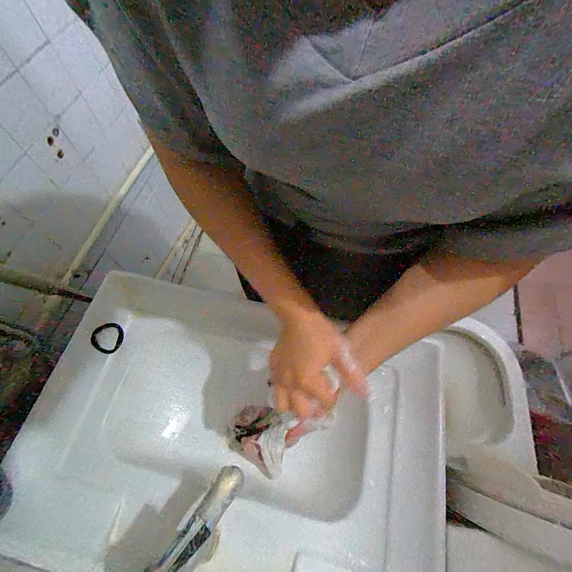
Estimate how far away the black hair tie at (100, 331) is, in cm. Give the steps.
Endpoints: (89, 338), (124, 338)
Actual size ≈ 5.8 cm
Size in pixels = 124 - 89 = 35 px
Focal length ≈ 310 px
Depth = focal length · actual size / size in pixels = 310 · 5.8 / 35 = 51.4 cm
